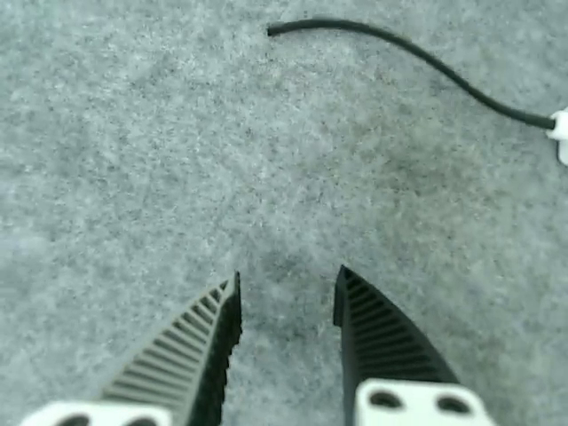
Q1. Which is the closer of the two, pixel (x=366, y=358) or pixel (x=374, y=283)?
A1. pixel (x=366, y=358)

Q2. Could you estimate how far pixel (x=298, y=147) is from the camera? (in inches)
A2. 6.4 inches

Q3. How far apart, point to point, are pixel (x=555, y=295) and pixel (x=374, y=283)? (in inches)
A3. 3.1 inches

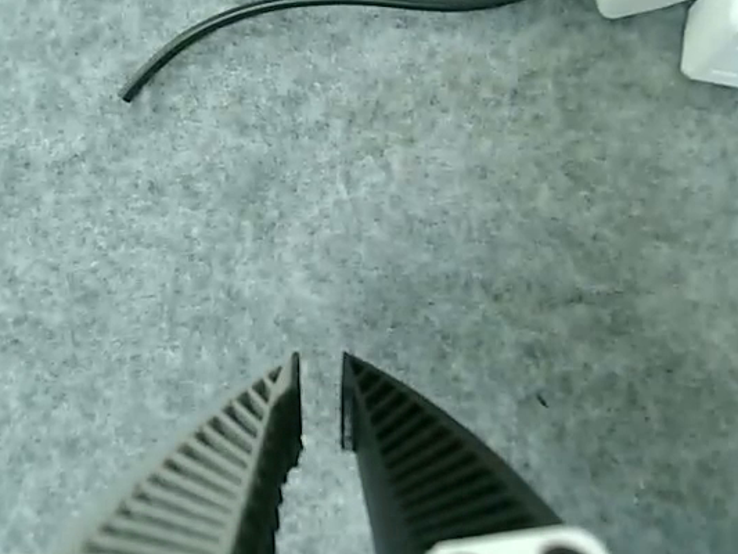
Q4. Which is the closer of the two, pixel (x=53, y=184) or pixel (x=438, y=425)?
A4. pixel (x=438, y=425)

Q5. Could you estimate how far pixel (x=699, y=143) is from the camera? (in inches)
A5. 6.6 inches

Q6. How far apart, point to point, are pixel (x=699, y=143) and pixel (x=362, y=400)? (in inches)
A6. 4.8 inches

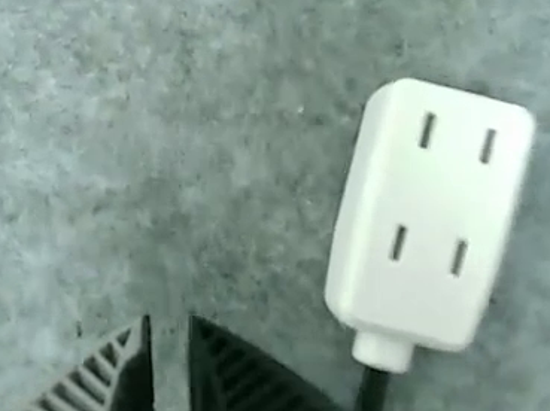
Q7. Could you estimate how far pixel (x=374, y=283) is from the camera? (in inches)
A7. 5.2 inches

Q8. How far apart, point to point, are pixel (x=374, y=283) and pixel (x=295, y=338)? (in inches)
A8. 1.0 inches

